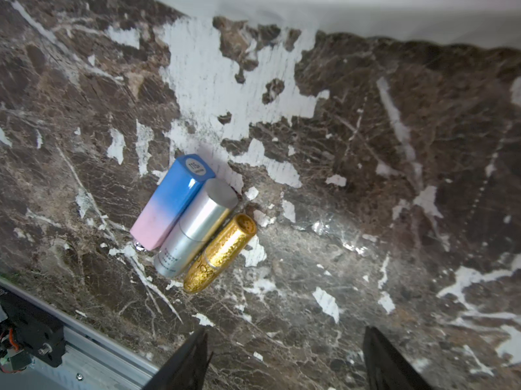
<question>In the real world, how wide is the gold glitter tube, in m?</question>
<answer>0.018 m</answer>
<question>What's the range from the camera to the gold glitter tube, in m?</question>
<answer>0.139 m</answer>
